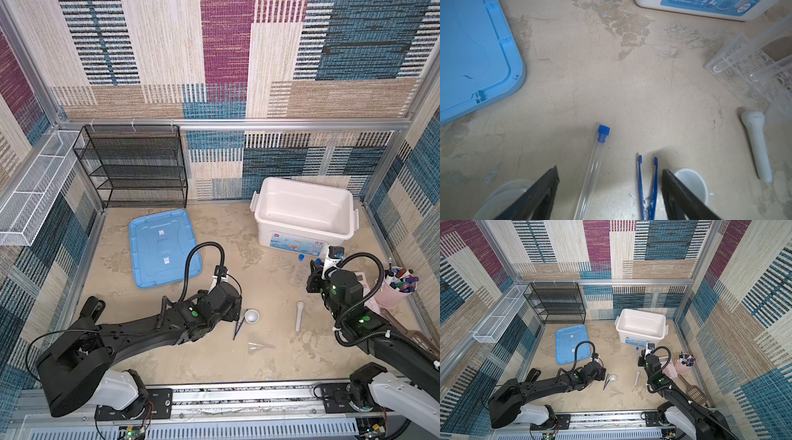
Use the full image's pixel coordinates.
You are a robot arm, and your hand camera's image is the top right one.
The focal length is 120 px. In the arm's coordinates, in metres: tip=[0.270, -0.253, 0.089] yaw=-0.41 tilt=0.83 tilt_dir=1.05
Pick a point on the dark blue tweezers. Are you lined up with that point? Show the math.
Dark blue tweezers: at (654, 188)
Going straight down, the gripper lands at: (601, 167)
Gap right in the image ≈ 0.069 m
Gap up in the image ≈ -0.023 m
Image right, in the arm's axes = (cos(yaw), sin(yaw)) = (cos(-0.41), sin(-0.41)) = (0.917, -0.399)
Image up, in the arm's axes = (-sin(yaw), cos(yaw)) = (0.399, 0.917)
Move = gap right · image right + gap up · image up = 0.069 · (0.917, -0.399) + (-0.023) · (0.399, 0.917) = (0.054, -0.049) m
New position = tip + move = (0.270, -0.253) + (0.054, -0.049) = (0.324, -0.302) m
Length of the move = √(0.054² + (-0.049)²) = 0.073 m
Lined up (within 0.02 m)? 0.073 ≥ 0.02, so no
